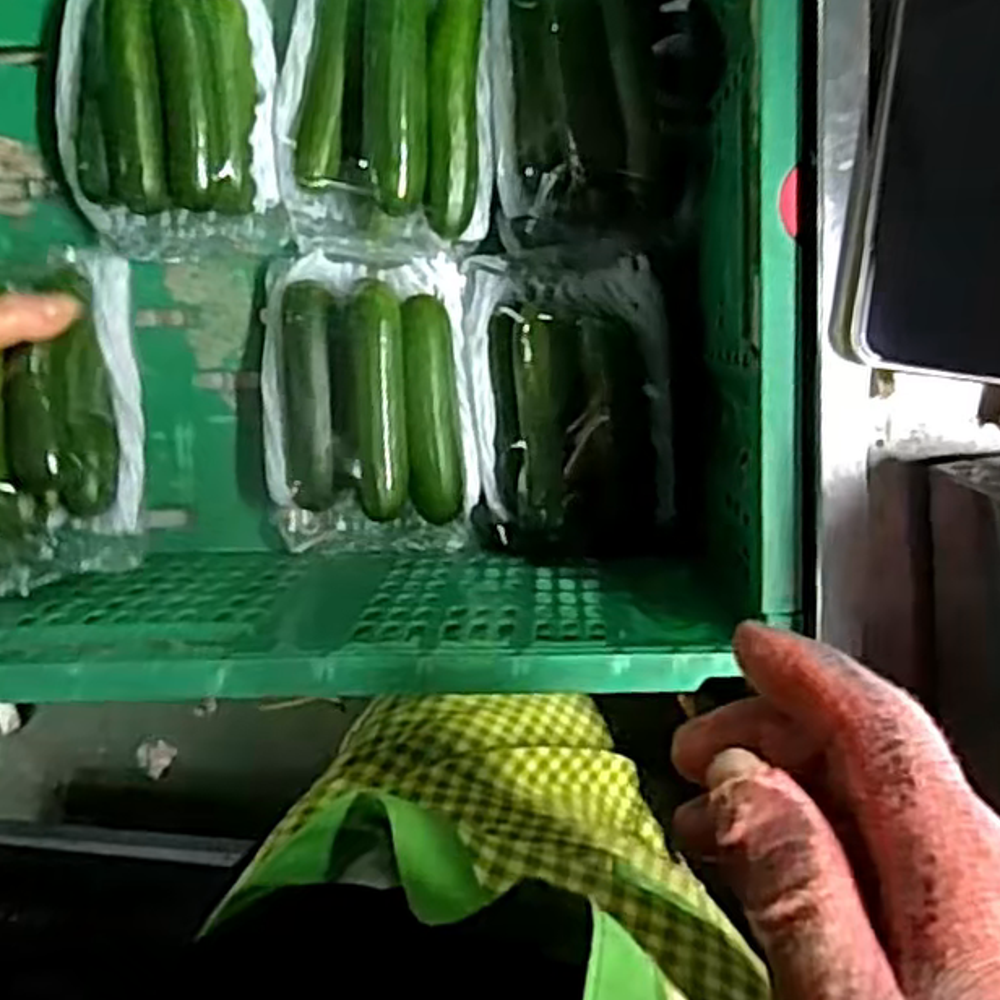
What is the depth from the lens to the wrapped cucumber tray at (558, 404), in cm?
58.5
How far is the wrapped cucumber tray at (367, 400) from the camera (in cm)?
58.2
